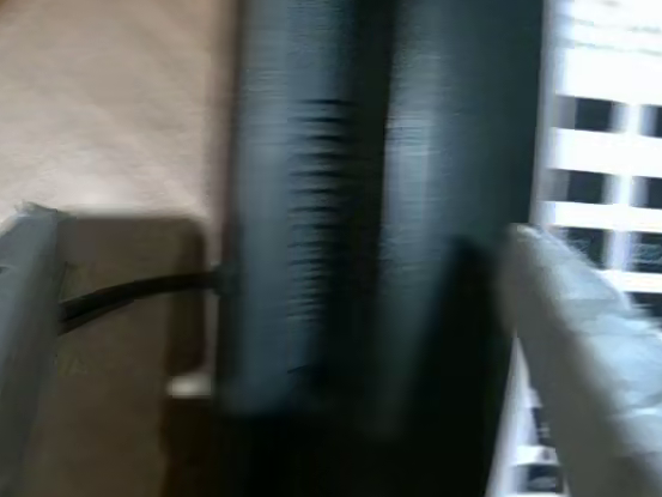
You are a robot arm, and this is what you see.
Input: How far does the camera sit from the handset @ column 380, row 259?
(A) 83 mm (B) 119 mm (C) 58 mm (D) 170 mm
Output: (D) 170 mm
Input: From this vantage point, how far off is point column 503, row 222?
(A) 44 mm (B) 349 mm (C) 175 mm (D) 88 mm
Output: (C) 175 mm
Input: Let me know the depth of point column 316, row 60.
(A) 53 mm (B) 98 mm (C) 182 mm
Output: (C) 182 mm
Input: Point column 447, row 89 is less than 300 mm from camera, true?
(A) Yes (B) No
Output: (A) Yes
